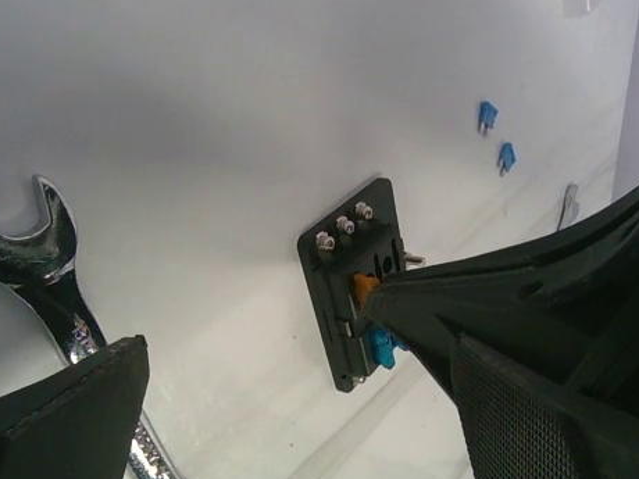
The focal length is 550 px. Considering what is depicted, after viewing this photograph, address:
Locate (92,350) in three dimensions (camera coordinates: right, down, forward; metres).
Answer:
(-0.067, 0.033, 0.157)

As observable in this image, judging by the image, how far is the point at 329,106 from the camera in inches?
9.41

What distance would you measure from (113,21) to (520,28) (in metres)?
0.32

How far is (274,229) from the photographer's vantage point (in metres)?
0.22

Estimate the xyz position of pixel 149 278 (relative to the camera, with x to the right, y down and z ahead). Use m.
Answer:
(-0.055, 0.013, 0.174)

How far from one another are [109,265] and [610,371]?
14.3 cm

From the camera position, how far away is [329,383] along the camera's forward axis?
10.16 inches

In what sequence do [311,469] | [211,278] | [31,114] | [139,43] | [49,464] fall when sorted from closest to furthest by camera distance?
[49,464] → [31,114] → [139,43] → [211,278] → [311,469]

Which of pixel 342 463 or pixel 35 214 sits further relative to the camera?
pixel 342 463

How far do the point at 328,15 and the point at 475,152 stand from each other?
0.17 meters

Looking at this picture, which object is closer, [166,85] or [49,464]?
[49,464]

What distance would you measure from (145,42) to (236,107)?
0.04 meters

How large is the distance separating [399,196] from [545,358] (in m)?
0.14

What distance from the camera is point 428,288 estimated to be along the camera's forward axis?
7.63 inches

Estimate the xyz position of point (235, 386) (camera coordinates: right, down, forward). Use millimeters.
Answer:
(-33, 58, 209)

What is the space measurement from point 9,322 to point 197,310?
2.54 inches

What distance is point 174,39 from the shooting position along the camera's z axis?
175 mm

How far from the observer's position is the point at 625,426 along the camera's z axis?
84 millimetres

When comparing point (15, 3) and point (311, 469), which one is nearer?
point (15, 3)

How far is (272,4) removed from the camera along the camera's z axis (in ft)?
0.68

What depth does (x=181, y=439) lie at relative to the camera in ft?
0.62

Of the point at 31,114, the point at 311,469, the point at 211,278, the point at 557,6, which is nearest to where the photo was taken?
the point at 31,114

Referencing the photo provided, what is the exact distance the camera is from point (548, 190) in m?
0.49
